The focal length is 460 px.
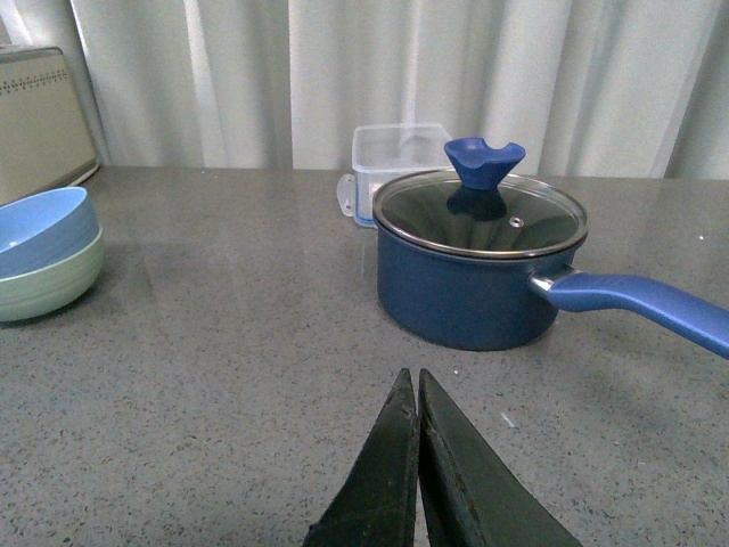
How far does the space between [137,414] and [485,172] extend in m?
0.296

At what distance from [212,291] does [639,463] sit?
0.360m

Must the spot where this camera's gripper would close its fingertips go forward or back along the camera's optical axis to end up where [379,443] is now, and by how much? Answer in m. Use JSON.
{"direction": "back", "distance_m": 0.026}

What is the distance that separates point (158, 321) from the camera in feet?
1.268

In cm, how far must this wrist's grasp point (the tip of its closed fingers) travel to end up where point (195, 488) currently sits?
20.8

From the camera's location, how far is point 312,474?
260 mm

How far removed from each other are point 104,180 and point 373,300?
0.526m

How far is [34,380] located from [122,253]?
0.644 feet

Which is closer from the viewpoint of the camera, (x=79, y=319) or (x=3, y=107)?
(x=79, y=319)

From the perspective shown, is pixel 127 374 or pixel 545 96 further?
pixel 545 96

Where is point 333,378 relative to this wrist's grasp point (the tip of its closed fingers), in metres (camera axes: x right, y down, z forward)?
(-0.031, 0.050, 0.228)

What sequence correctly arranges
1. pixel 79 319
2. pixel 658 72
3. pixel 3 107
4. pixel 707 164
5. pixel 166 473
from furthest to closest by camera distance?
pixel 707 164, pixel 658 72, pixel 3 107, pixel 79 319, pixel 166 473

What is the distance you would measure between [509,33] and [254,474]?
641mm

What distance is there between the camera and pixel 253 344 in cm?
36.1

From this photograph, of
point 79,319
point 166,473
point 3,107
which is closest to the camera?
point 166,473

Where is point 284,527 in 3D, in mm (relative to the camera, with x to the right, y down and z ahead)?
(-42, 129, 234)

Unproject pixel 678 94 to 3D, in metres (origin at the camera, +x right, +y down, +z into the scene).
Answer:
(0.453, -0.268, 0.650)

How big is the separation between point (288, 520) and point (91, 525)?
0.103 meters

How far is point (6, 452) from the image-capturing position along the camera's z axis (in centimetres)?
27.4

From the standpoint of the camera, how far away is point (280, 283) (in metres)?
0.439

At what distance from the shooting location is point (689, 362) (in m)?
0.343

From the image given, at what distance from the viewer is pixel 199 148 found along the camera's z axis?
74.2 centimetres

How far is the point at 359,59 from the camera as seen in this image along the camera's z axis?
66.5 centimetres

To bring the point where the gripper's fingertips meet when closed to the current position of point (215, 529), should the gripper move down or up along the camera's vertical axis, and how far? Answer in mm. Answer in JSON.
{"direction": "down", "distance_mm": 107}

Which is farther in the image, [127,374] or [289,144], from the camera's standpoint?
[289,144]

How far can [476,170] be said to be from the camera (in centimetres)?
33.4

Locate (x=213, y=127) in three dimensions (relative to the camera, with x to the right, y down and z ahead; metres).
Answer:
(-0.239, -0.240, 0.712)
